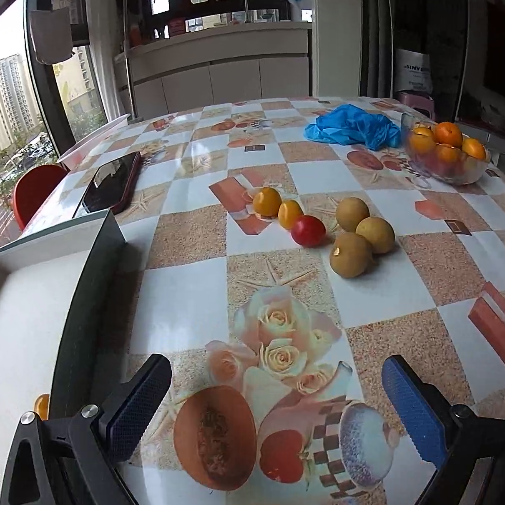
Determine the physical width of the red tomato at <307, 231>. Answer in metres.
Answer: 0.021
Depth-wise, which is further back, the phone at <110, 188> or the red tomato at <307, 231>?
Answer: phone
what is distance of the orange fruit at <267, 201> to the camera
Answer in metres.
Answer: 0.190
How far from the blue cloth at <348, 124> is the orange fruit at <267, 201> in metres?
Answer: 0.192
